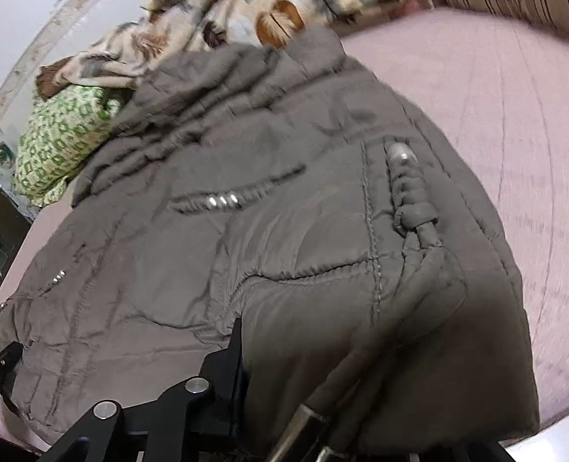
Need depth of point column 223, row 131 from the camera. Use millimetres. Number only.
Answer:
309
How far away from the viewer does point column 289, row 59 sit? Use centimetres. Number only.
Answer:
35
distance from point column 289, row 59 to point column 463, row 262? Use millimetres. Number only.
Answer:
371
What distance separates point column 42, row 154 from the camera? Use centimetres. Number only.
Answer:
66
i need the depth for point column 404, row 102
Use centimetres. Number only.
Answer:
19
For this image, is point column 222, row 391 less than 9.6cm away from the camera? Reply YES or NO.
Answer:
YES
